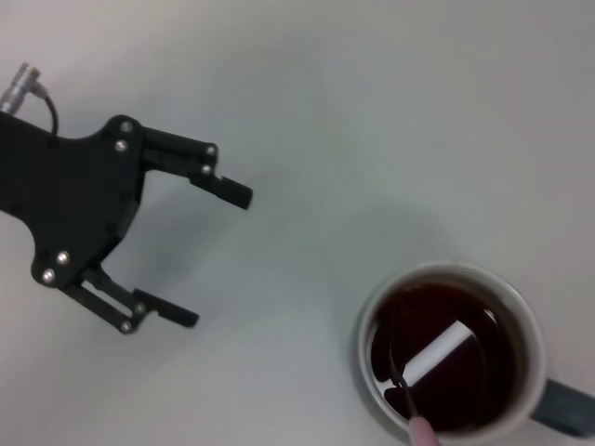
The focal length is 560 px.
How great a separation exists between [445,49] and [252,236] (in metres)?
0.187

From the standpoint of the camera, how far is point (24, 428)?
1.147 feet

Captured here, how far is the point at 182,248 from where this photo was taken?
37.6 cm

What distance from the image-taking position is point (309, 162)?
38.2 cm

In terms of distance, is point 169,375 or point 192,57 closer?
point 169,375

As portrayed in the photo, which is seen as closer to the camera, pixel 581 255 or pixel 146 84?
pixel 581 255

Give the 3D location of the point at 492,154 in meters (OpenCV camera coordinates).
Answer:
(0.121, -0.045, 0.365)

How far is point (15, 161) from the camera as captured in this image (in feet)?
0.804

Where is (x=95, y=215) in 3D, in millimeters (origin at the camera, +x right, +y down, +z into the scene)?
(-87, -4, 237)

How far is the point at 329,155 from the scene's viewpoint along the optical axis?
0.382 meters

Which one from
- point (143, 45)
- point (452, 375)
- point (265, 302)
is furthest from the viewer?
point (143, 45)

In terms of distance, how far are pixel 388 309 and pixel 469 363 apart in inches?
1.92

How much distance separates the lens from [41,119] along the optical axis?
1.393 ft

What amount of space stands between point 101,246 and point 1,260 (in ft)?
0.660

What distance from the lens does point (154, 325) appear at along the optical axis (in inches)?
14.23

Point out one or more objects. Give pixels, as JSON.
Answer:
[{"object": "cup", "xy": [370, 321]}]

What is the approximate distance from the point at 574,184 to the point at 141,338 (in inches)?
11.31

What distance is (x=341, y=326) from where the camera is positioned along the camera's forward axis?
0.346 meters
